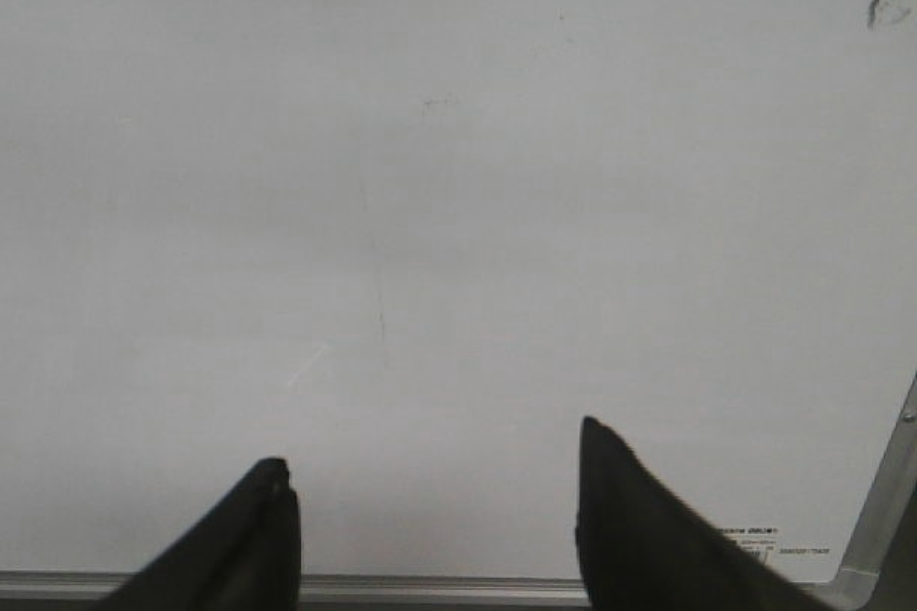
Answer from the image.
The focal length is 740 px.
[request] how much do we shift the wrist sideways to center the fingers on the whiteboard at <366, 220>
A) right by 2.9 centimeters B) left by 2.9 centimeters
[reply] B
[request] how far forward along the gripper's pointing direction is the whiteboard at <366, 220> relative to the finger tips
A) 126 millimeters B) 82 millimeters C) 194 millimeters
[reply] C
